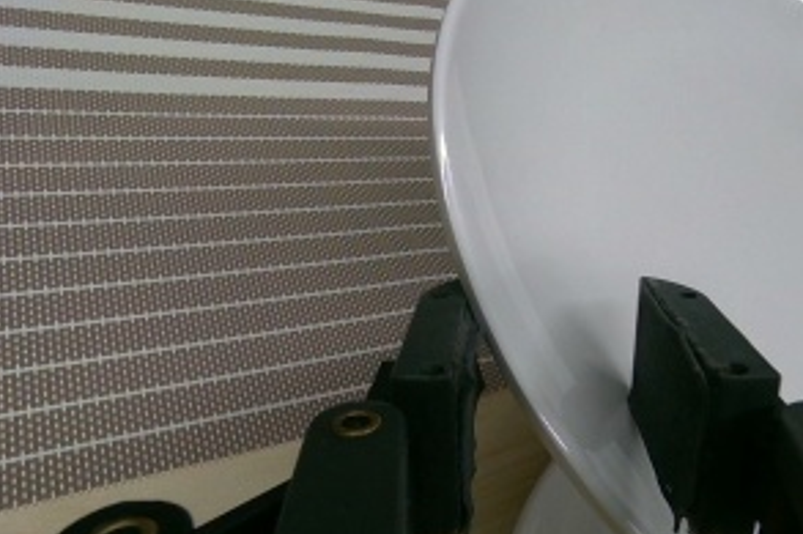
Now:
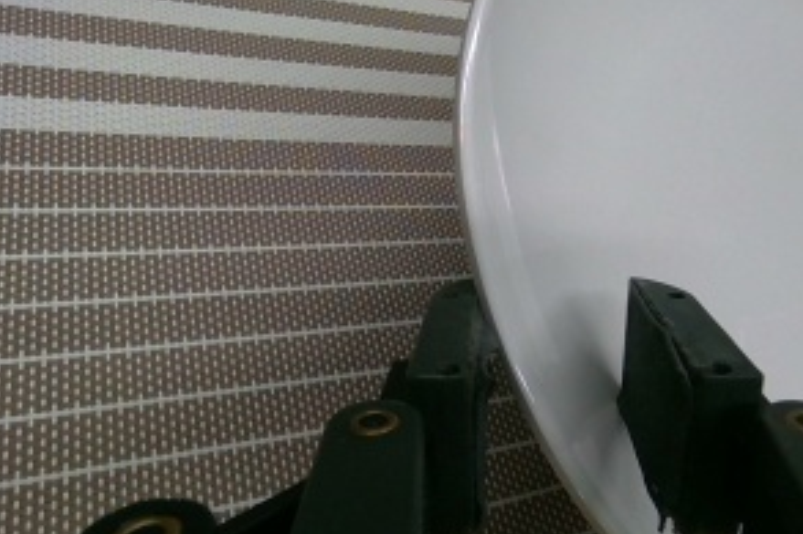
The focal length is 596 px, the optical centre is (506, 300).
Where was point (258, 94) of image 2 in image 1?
[175, 64]
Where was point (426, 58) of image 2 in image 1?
[309, 39]
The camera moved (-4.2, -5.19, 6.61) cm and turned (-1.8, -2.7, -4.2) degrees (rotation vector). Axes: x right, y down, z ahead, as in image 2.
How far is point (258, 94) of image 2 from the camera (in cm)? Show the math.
Match in image 1: (175, 64)
Lens distortion: small
Corrected for the turn = (175, 64) rotated by (1.8, 2.7, 4.2) degrees = (225, 26)
Disparity in y = 26 - 94 = -68 px
Pixels from centre = 26 - 300 = -274 px
Depth = (focal length · move down - pixels from centre · move ahead) / disparity = (596 · (-5.19) - (-274) · 6.61) / (-68) = (-3093.24 - (-1811.14)) / (-68) = -1282.1 / (-68) = 18.9 cm
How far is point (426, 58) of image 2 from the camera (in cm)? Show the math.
Match in image 1: (309, 39)
Lens distortion: small
Corrected for the turn = (309, 39) rotated by (1.8, 2.7, 4.2) degrees = (357, 7)
Disparity in x = 357 - 426 = -69 px
Pixels from centre = 357 - 506 = -149 px
Depth = (focal length · move right - pixels from centre · move ahead) / disparity = (596 · (-4.2) - (-149) · 6.61) / (-69) = (-2503.2 - (-984.89)) / (-69) = -1518.31 / (-69) = 22.0 cm
